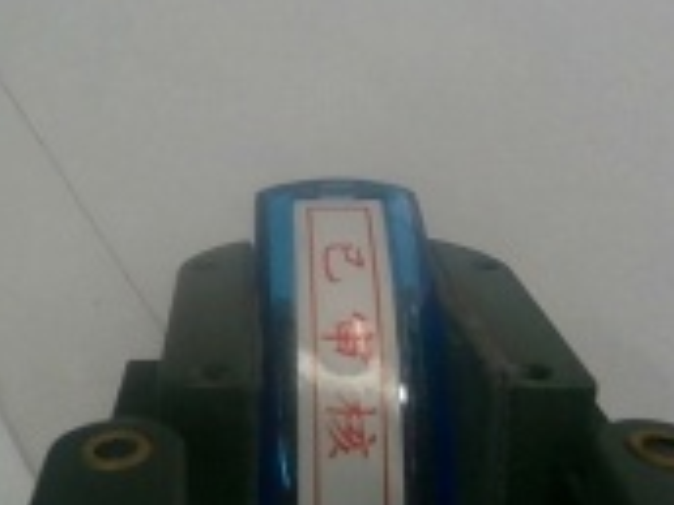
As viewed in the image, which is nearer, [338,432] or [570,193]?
[338,432]

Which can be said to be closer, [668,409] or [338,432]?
[338,432]

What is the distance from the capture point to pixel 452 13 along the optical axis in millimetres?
199

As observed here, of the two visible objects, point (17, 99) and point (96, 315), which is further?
point (17, 99)

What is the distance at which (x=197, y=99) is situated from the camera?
189mm

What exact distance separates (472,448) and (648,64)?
0.135m

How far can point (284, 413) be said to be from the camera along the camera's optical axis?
8.7cm

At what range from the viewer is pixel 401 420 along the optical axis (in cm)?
8.7

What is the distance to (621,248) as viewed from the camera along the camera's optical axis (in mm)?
169

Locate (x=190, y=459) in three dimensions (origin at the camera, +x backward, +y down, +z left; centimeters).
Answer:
(-7.5, 1.9, 1.3)

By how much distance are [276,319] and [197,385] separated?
0.018 meters

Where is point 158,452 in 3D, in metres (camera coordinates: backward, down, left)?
(-0.070, 0.017, 0.015)

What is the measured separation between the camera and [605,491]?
0.229 ft

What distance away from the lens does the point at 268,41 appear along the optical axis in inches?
7.74

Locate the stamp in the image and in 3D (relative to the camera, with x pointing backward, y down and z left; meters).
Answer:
[346, 389], at (-0.088, 0.014, -0.001)

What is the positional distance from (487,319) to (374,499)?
0.070ft

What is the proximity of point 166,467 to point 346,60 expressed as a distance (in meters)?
0.140

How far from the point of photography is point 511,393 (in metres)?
0.075
